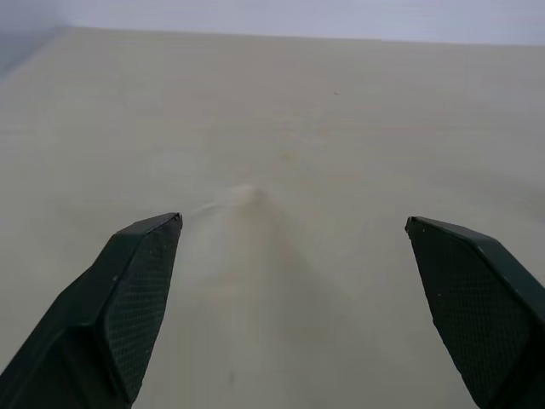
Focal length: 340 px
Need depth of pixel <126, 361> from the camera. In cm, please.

6.4 centimetres.

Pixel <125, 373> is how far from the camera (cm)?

6.4 centimetres.

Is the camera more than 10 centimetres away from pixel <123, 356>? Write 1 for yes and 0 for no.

0

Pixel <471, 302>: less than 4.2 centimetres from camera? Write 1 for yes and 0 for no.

0

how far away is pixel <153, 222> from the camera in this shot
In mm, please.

85 millimetres.

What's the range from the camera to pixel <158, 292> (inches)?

3.2 inches.

